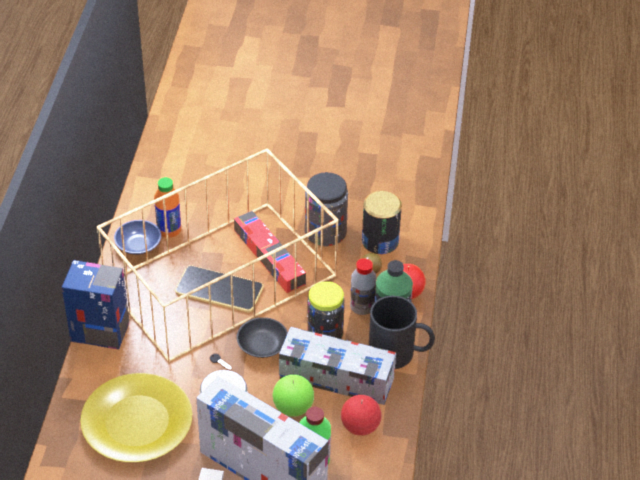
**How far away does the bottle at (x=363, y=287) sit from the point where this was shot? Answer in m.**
2.72

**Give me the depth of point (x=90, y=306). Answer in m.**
2.63

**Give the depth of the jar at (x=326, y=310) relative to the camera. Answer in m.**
2.64

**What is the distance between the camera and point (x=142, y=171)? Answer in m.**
3.04

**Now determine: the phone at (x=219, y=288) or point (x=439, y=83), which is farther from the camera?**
point (x=439, y=83)

